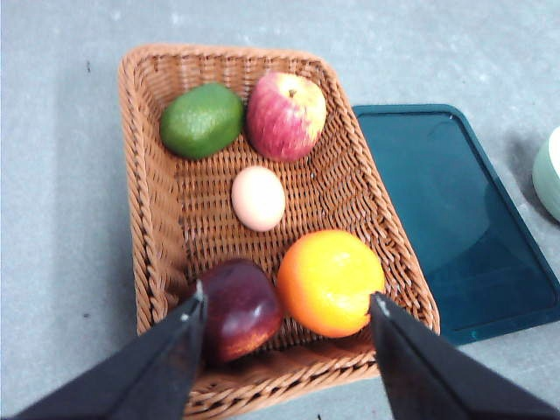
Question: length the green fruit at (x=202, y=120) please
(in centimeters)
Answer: Maybe 7.8cm.

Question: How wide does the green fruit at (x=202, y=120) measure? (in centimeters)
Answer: That'd be about 5.3cm.

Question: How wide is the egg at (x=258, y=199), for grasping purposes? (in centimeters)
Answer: Approximately 4.5cm.

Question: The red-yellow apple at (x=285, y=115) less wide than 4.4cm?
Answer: No.

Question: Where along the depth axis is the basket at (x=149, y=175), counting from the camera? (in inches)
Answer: It's roughly 11.4in from the lens.

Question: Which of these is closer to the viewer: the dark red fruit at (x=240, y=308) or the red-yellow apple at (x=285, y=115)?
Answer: The dark red fruit is nearer the lens.

